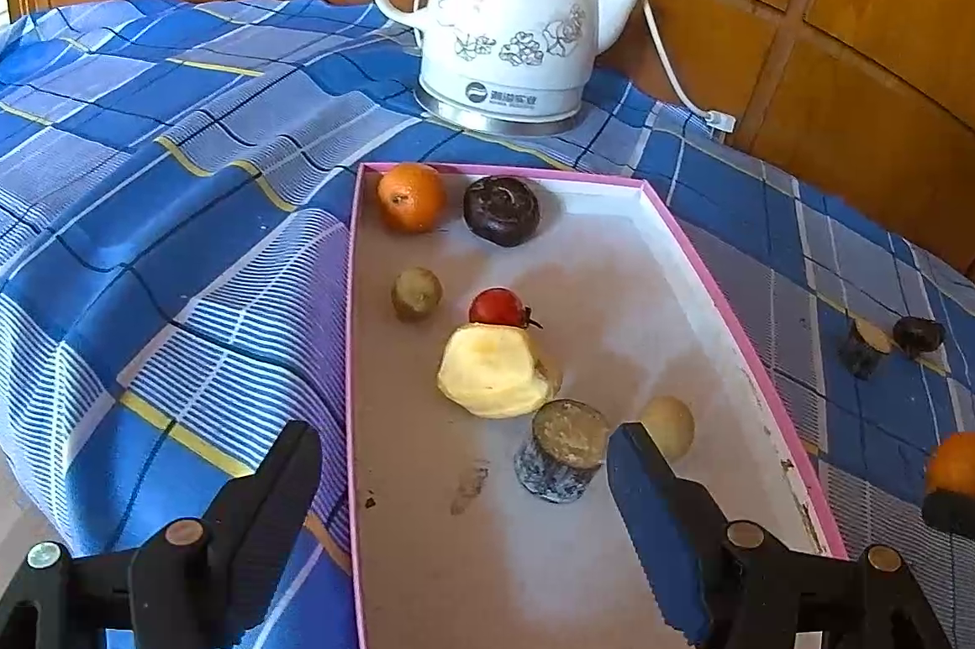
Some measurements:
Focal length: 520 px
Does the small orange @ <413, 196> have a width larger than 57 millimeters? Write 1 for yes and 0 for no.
0

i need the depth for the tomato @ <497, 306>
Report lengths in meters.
0.234 meters

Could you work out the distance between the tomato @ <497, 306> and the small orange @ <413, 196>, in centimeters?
8.2 centimeters

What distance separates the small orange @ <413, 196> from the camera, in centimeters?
27.4 centimeters

